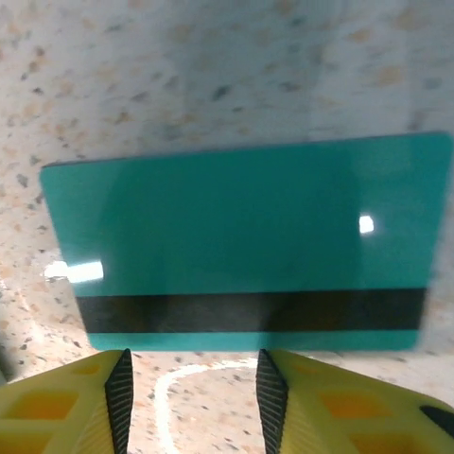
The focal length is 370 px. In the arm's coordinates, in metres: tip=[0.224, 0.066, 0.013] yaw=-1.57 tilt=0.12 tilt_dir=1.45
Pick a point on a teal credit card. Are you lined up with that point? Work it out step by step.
Teal credit card: pixel (284, 246)
Where the gripper would land: (198, 346)
Gap right in the picture ≈ 0.020 m
Gap up in the picture ≈ 0.032 m
Picture right, in the arm's axes = (cos(yaw), sin(yaw)) = (cos(-1.57), sin(-1.57)) = (0.001, -1.000)
Picture up, in the arm's axes = (-sin(yaw), cos(yaw)) = (1.000, 0.001)
Move = gap right × picture right + gap up × picture up = 0.020 × (0.001, -1.000) + 0.032 × (1.000, 0.001) = (0.032, -0.020) m
New position = tip + move = (0.224, 0.066) + (0.032, -0.020) = (0.256, 0.046) m
Distance to move = √(0.032² + (-0.020)²) = 0.038 m
Lined up (within 0.02 m)? 0.038 ≥ 0.02, so no
